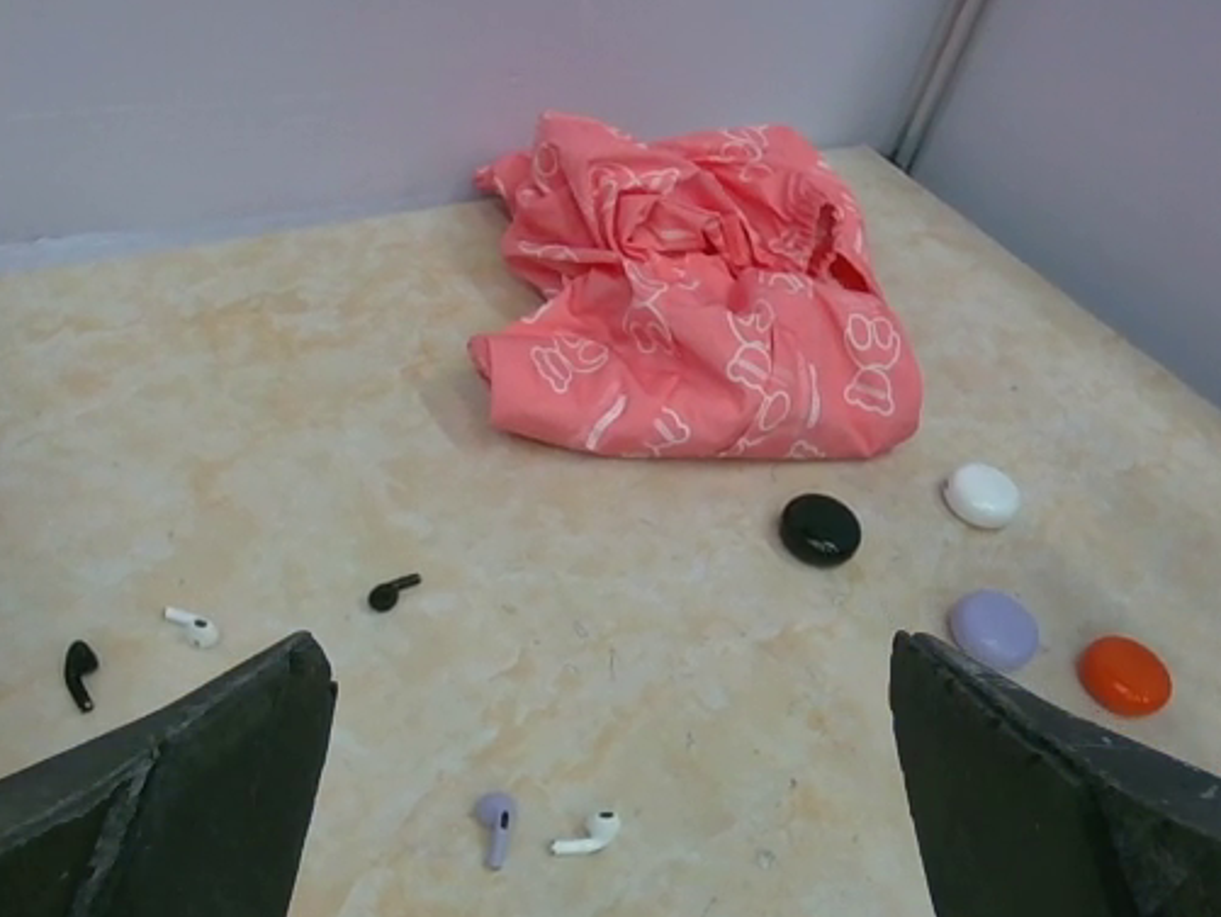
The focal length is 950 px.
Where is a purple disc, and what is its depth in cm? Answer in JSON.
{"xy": [991, 626], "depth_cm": 52.8}
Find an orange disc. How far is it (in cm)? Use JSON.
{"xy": [1124, 674], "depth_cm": 52.5}
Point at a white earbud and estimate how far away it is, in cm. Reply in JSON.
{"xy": [601, 825], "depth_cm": 41.6}
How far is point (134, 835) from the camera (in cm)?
8.8
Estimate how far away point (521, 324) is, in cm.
60.1
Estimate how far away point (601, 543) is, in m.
0.539
